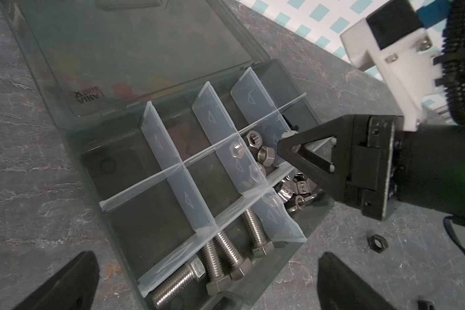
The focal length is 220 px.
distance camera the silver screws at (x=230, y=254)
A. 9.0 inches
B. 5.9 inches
A.

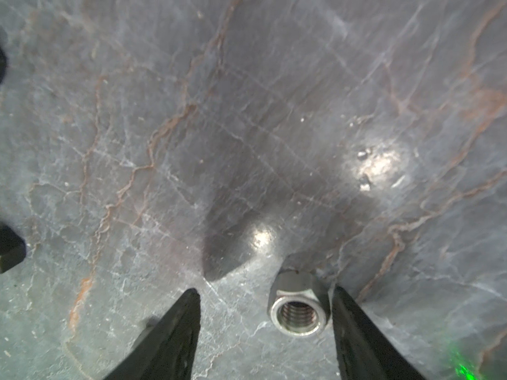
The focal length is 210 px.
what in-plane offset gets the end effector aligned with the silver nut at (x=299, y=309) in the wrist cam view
Right by 0.6 inches, down by 0.1 inches.

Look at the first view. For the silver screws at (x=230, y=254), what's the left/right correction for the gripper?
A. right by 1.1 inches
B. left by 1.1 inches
A.

